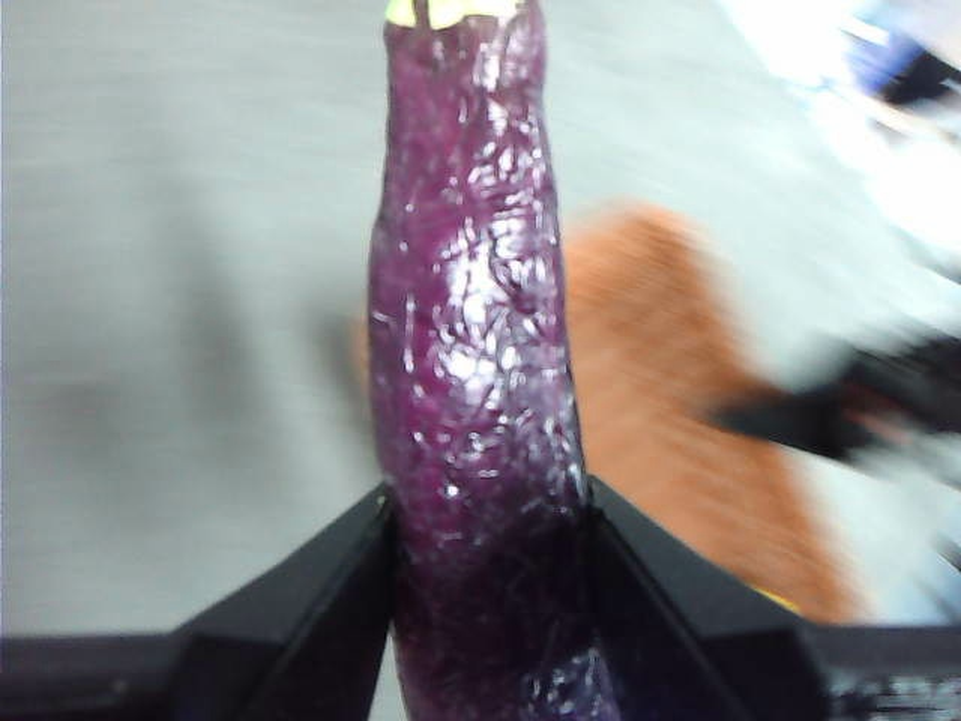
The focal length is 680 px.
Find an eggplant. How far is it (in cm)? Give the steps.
Pixel: (472, 386)
Edges: (369, 375), (567, 354)
Apparent span = √((567 − 369)² + (375 − 354)²) = 199 px
Actual span ≈ 3.3 cm
Distance from the camera = focal length × actual span / apparent span = 680 × 3.3 / 199 = 11.3 cm
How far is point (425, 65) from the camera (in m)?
0.11
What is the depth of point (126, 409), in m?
0.39
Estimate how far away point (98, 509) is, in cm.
36.4
